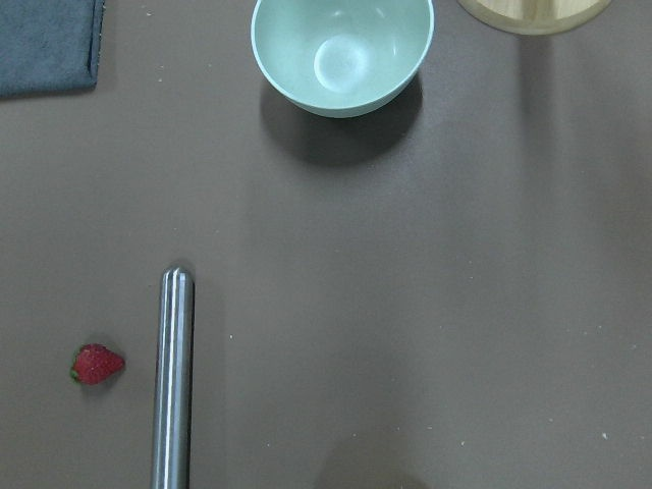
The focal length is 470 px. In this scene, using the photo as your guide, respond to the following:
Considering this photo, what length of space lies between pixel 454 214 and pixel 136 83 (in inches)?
11.81

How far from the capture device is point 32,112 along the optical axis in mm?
428

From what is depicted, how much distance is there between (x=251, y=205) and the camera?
0.387m

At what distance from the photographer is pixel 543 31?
0.379 meters

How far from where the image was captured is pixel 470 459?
13.13 inches

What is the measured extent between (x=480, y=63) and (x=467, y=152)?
3.02 inches

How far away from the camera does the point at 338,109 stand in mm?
337

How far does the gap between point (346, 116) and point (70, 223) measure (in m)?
0.252

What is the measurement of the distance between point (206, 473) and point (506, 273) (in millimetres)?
271

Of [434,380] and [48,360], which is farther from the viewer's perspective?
[48,360]

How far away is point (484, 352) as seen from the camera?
0.345 metres

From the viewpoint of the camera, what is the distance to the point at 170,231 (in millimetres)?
391

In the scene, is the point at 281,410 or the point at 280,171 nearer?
the point at 281,410

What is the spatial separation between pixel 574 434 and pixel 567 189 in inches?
6.97

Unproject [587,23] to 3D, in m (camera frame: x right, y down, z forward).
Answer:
(0.210, -0.177, 0.378)

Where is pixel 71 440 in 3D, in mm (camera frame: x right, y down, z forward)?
(-201, 156, 370)

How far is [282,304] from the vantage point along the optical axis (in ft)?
1.212

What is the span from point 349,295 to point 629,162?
0.235 meters

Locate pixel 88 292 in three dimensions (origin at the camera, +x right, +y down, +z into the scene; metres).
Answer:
(-0.198, 0.041, 0.391)

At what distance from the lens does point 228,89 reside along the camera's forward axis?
1.338ft

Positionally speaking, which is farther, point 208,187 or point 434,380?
point 208,187
